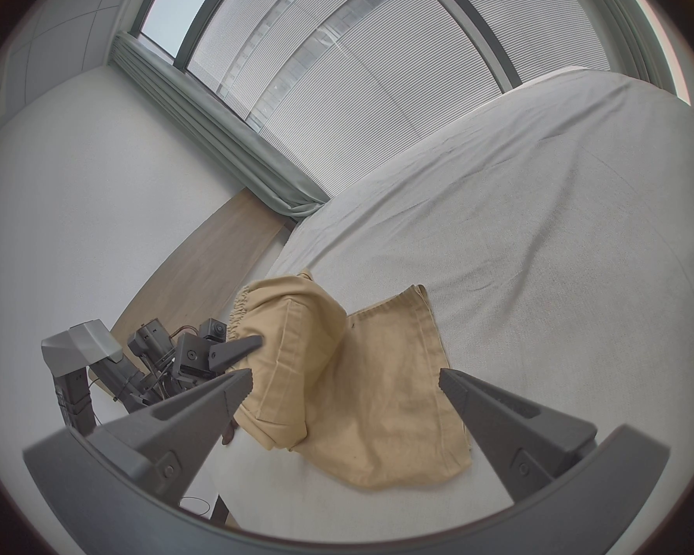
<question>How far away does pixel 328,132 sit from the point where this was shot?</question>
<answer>About 107.1 cm</answer>
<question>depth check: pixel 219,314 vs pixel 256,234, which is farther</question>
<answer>Pixel 256,234</answer>
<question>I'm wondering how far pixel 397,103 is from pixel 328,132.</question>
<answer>About 44.6 cm</answer>
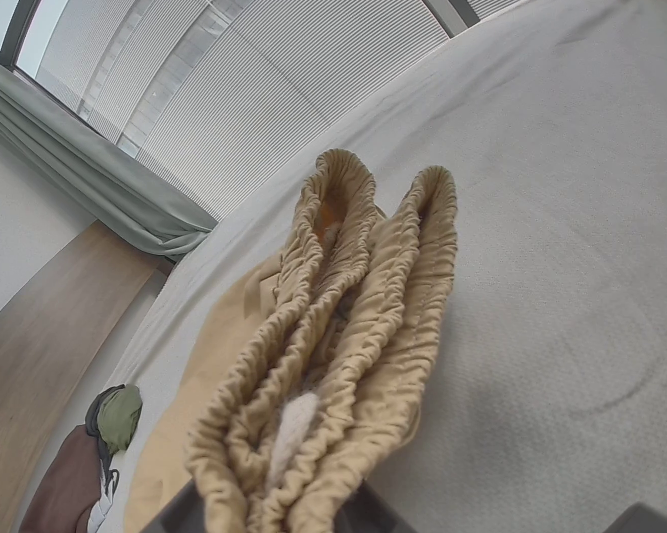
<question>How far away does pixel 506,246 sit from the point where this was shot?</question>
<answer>About 12.7 cm</answer>
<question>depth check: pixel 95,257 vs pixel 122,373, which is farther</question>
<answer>Pixel 95,257</answer>
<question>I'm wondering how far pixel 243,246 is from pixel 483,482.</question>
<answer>About 44.1 cm</answer>
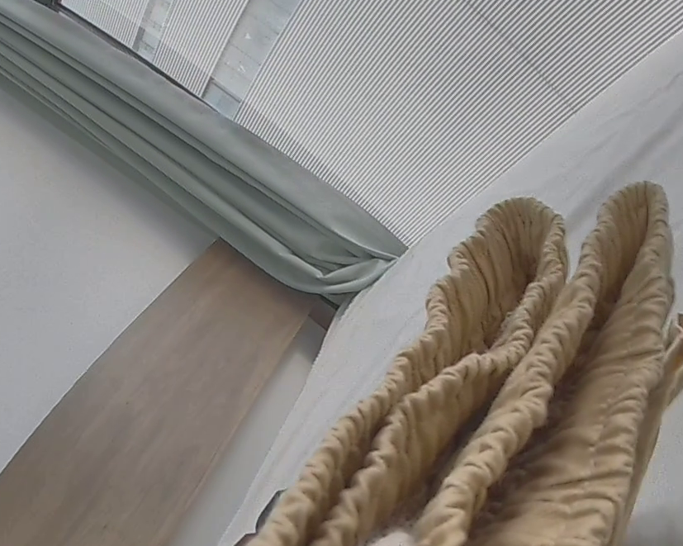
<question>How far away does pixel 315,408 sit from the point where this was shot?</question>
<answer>About 89.5 cm</answer>
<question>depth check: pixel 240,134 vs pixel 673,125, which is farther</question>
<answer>Pixel 240,134</answer>
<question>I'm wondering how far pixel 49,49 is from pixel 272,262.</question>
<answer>About 105.2 cm</answer>
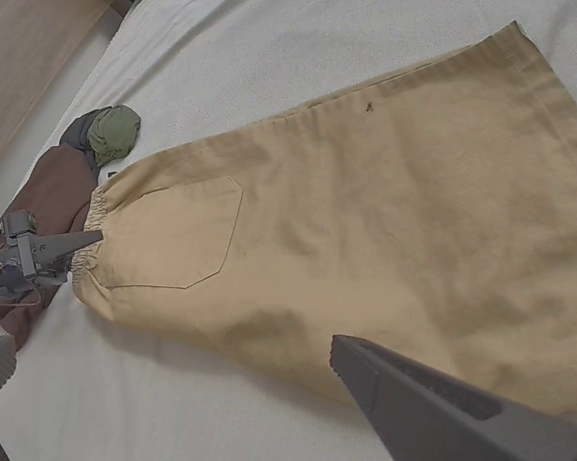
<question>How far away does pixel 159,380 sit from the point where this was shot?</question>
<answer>About 26.9 cm</answer>
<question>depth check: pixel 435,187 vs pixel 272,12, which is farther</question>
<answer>Pixel 272,12</answer>
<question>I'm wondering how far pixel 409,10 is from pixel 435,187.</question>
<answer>About 20.9 cm</answer>
